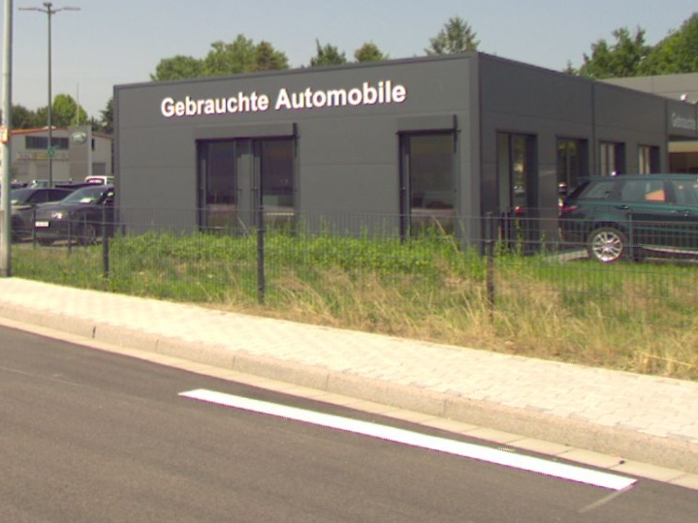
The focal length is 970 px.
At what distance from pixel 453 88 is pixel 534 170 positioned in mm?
3586

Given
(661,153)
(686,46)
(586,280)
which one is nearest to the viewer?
(586,280)

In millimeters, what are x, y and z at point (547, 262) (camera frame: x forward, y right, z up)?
(19589, 3597, 31)

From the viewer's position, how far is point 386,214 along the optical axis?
20551mm

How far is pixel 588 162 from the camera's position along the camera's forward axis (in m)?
25.4

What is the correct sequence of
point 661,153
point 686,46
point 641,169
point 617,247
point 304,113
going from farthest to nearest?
1. point 686,46
2. point 661,153
3. point 641,169
4. point 304,113
5. point 617,247

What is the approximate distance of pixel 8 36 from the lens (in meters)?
12.9

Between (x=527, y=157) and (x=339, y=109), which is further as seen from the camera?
(x=527, y=157)

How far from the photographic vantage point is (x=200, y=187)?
22.9 meters

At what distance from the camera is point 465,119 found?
64.0 ft

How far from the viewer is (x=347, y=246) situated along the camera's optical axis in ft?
66.3

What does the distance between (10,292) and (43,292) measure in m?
0.45

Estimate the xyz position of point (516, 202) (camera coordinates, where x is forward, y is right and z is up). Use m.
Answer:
(23.08, 3.63, 1.34)

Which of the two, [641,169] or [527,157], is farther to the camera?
[641,169]

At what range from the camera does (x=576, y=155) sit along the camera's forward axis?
2559cm

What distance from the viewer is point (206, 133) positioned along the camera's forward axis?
22606mm

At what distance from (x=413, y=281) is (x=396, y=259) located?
625mm

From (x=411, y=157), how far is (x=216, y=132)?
4.80 metres

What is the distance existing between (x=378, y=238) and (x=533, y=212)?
13.4 feet

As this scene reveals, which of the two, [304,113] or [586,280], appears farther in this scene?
[304,113]

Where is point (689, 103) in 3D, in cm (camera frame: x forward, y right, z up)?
(4853, 1530, 726)

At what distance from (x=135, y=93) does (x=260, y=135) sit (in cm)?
407

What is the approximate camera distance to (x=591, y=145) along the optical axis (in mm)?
25596
